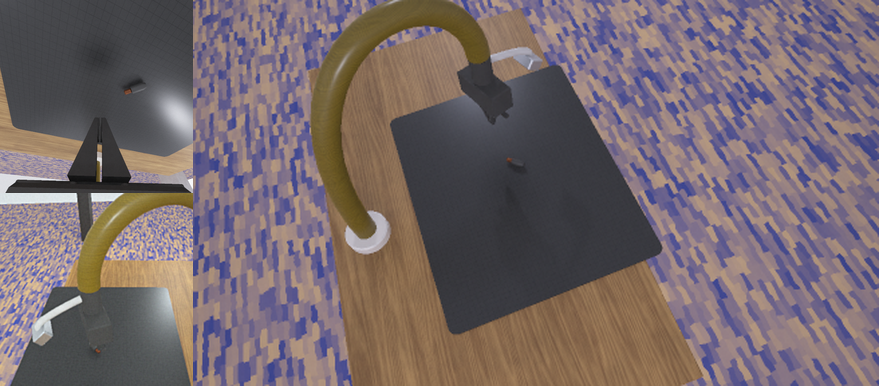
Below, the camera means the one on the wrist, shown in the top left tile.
which farther pixel [43, 58] or pixel [20, 104]:
pixel [20, 104]
point-to-point distance pixel [19, 20]–the plug seen at [136, 88]:
20.5 cm
viewer distance to pixel [19, 20]:
14.3 cm
